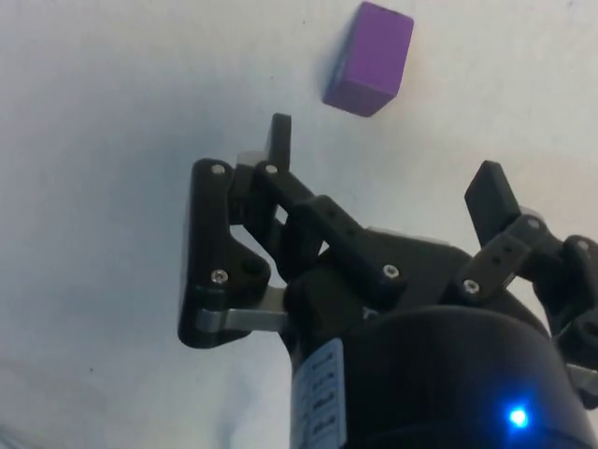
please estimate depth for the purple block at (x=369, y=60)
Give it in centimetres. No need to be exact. 28 cm.
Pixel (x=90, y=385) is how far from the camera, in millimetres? 490 mm.
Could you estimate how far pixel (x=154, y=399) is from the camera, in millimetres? 500 mm.
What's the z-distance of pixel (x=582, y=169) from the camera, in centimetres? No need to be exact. 35 cm.
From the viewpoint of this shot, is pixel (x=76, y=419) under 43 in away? Yes.
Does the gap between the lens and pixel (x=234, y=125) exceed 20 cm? Yes.
